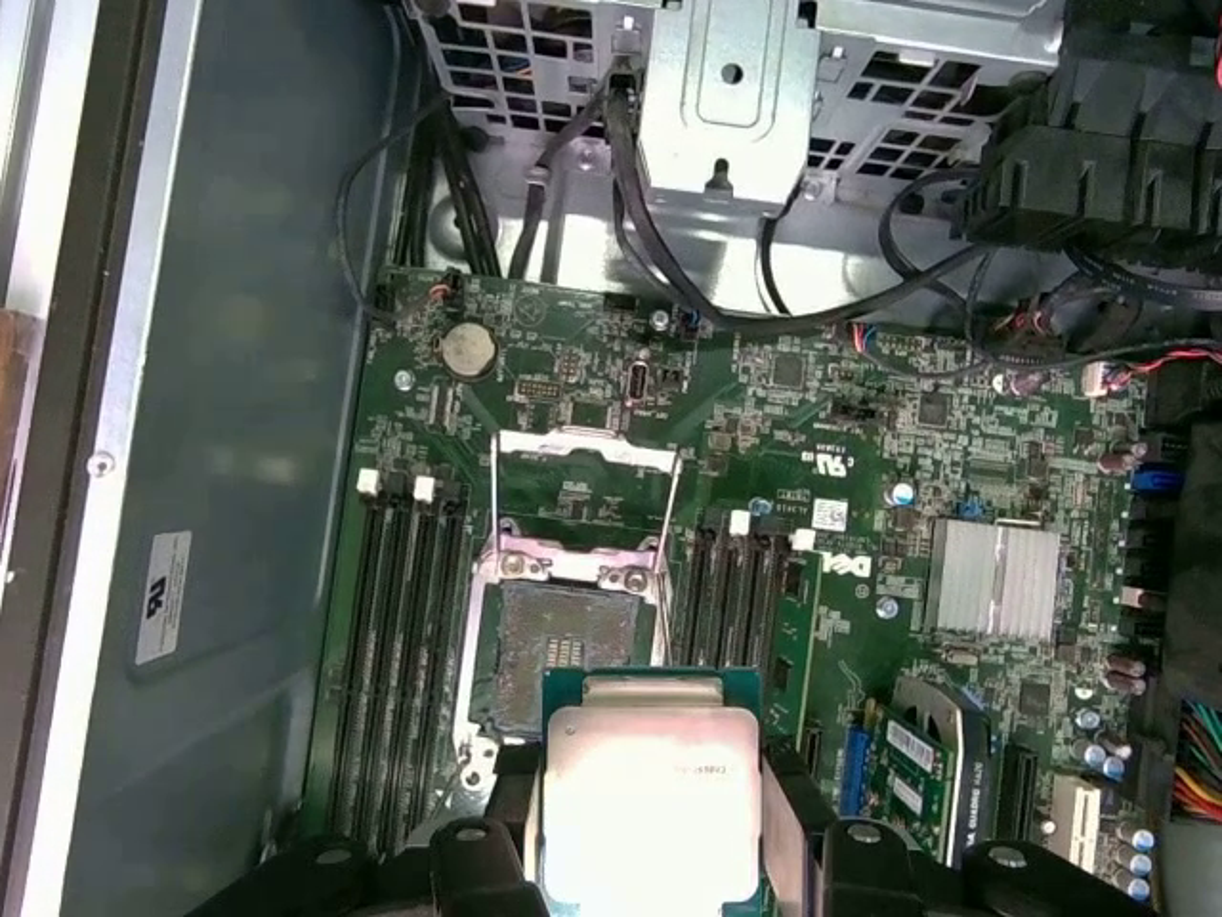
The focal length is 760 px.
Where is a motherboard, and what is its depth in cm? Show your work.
Pixel: (804, 514)
Edges: (336, 554), (1119, 641)
Size in the image = √((1119 - 336)² + (641 - 554)²) = 788 px
Real size ≈ 30.3 cm
Depth = focal length × real size / size in the image = 760 × 30.3 / 788 = 29.2 cm
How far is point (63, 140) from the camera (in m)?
0.315
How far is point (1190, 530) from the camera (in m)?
0.260
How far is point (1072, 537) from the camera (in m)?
0.292
